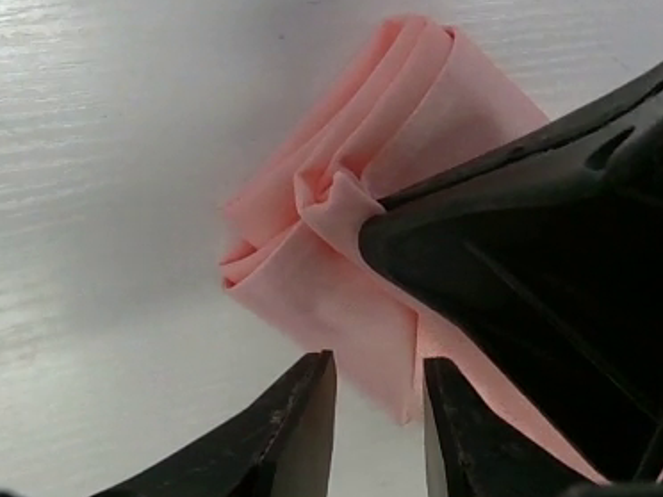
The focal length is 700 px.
Could you check if pixel (98,469) is closer to the camera than 80mm? Format: JSON
=> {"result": false}
Could you estimate how far pixel (118,398) is from the camera, in millimeters? Format: JSON
=> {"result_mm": 193}
How far into the scene is pixel (368,66), counting from the camera, in millimeters? Format: JSON
=> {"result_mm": 178}
